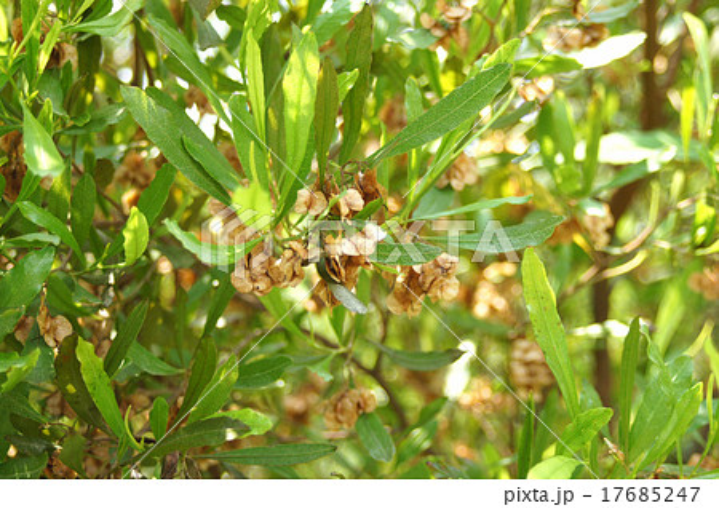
Q1. will need to grip the green leaf at (548, 328), how wide is it
A1. Approx. 1.3 centimeters.

Q2. Can you tell how far the brown dried flower husk at (424, 285) is from the camera?
A2. Approx. 54.8 centimeters.

Q3. How long is the green leaf at (548, 328), measured along its longest visible side?
A3. Approx. 8.1 centimeters.

Q4. please estimate depth for the pale brown seed cluster at (270, 269)
A4. Approx. 50.9 centimeters.

Q5. How far would I have to move to get from the dark green leaf at (200, 373) to the brown dried flower husk at (424, 285) in a straight line?
A5. Approx. 11.7 centimeters.

Q6. Could you estimate how far the green leaf at (548, 328) is from the camera?
A6. Approx. 52.7 centimeters.

